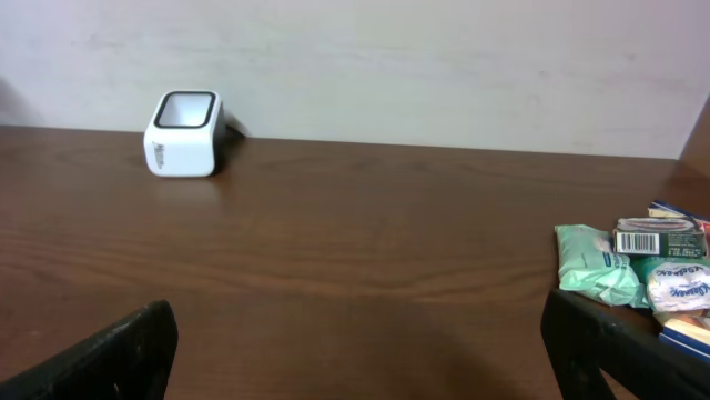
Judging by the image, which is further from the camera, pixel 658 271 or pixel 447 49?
pixel 447 49

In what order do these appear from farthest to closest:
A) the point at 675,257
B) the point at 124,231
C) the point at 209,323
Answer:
1. the point at 124,231
2. the point at 675,257
3. the point at 209,323

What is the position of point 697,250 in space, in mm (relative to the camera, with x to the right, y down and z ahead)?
(298, 45, 307)

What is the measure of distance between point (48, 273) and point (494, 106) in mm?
590

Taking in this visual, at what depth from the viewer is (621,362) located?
0.221ft

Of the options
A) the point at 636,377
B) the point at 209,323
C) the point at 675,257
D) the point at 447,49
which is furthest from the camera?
the point at 447,49

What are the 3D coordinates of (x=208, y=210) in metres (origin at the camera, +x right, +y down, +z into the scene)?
(-0.170, 0.014, 0.425)

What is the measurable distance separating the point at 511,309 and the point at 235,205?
0.320m

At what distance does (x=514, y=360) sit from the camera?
0.274m

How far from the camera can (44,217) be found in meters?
0.396

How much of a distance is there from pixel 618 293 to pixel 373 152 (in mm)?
369

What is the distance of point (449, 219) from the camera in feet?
1.421

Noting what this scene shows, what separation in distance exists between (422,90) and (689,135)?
439mm

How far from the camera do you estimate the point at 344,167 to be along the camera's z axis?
53.6 cm

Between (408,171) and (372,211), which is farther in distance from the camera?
(408,171)

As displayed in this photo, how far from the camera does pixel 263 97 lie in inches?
21.69

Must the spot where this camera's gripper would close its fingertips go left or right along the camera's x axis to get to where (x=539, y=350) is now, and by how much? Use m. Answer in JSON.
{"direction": "right", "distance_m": 0.149}

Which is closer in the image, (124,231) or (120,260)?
(120,260)

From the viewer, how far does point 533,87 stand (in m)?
0.540

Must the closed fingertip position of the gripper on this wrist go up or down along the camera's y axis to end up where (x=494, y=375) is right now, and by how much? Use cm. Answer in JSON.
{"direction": "down", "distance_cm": 9.5}

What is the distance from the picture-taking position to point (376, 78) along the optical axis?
20.76 inches

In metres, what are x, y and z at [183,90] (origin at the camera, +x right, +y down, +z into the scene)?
(-0.259, -0.166, 0.551)

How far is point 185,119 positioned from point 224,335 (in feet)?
0.978

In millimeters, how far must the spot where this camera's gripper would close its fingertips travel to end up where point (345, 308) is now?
225

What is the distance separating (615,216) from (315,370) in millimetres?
422

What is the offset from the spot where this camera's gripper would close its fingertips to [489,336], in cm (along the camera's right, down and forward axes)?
(11.3, 7.7, 19.8)

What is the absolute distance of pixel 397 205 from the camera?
0.455 metres
